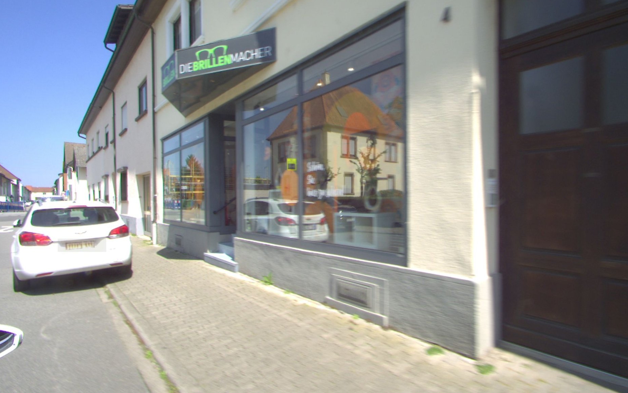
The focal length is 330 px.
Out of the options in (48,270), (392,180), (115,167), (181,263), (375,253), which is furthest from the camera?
(115,167)

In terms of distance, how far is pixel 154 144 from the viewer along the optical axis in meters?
11.4

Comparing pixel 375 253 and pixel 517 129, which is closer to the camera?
pixel 517 129

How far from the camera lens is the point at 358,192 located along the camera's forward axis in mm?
4515

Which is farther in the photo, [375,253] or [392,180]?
[392,180]

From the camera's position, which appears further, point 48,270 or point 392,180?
point 48,270

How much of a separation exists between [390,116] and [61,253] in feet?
18.5

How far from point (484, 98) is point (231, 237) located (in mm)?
6197

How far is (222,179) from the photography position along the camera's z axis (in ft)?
25.3

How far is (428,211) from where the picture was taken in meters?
3.19

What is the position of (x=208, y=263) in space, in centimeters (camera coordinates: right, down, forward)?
(-232, 142, 738)

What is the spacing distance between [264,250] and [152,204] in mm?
8044

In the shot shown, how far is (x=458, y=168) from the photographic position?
2952mm

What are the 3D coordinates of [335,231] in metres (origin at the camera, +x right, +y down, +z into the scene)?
(0.33, 0.52, 5.08)

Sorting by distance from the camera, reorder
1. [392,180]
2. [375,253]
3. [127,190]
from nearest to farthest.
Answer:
[375,253] → [392,180] → [127,190]

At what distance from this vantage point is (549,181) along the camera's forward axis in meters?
2.77

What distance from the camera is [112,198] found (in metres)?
18.9

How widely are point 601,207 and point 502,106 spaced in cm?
110

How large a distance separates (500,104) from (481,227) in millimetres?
1093

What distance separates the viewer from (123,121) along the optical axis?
16370 mm

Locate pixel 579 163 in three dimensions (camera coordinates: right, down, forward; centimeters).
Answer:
(210, -25, 261)

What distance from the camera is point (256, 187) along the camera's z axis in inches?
257

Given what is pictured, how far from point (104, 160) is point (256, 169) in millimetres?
19526
